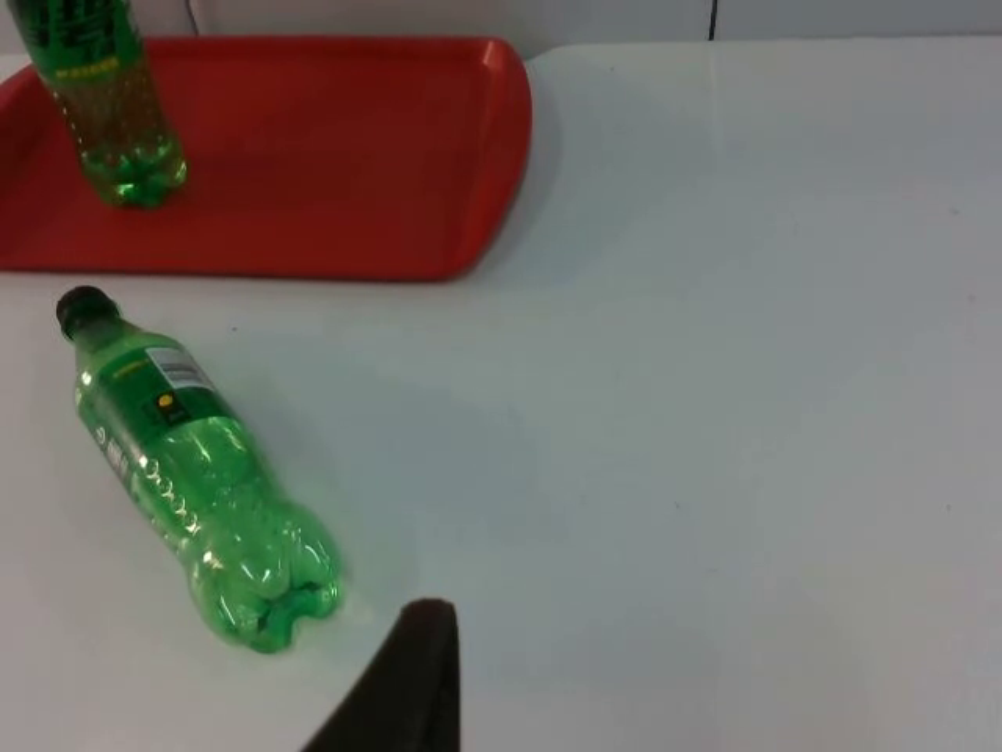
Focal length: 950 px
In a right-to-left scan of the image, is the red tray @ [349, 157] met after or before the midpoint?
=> After
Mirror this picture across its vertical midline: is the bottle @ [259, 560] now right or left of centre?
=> Right
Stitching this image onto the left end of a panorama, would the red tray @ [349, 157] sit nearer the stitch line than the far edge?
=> No
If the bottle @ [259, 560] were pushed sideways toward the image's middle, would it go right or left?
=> Right
